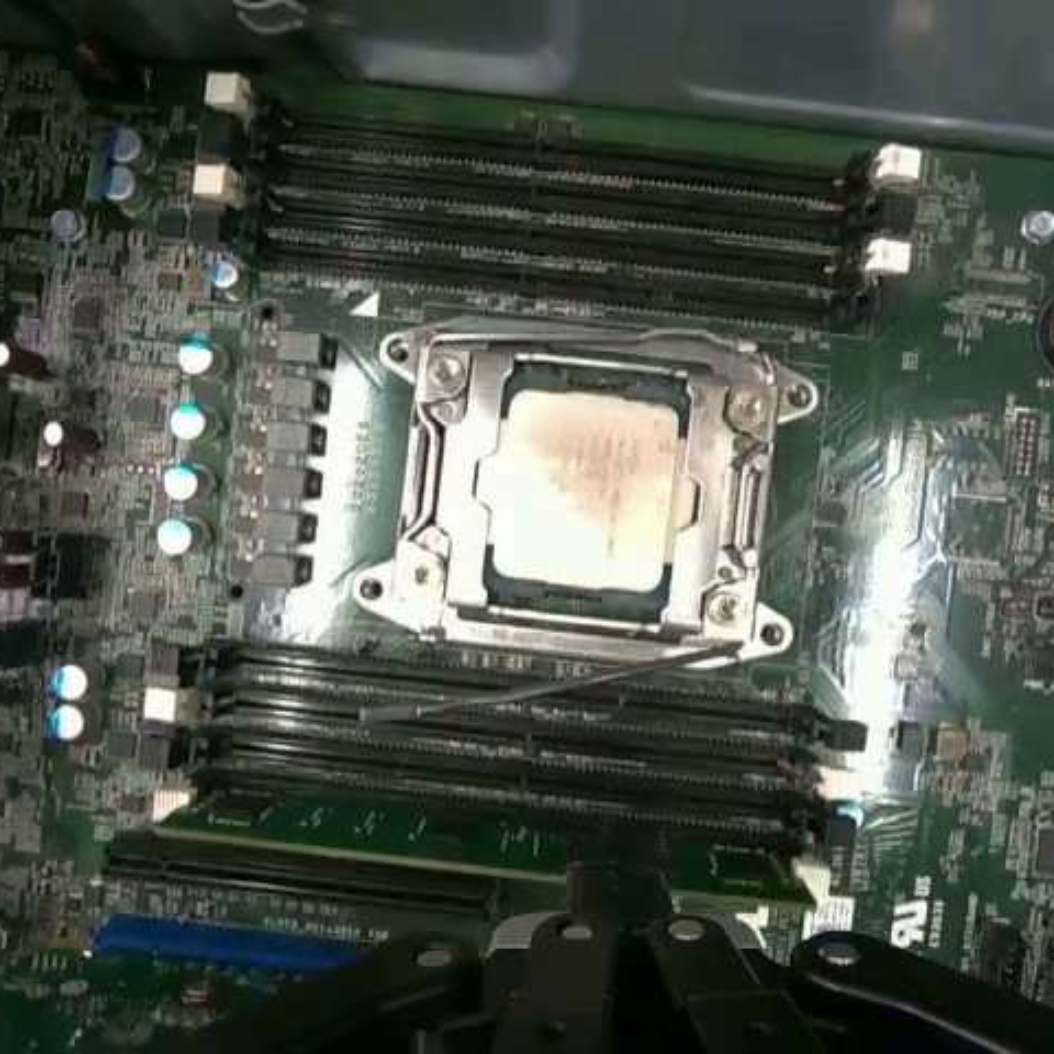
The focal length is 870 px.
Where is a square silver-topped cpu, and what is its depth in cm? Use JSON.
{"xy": [589, 466], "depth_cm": 19.8}
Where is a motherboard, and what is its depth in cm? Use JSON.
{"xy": [501, 492], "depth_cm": 19.9}
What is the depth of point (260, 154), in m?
0.20
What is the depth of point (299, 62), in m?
0.20
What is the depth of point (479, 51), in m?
0.20
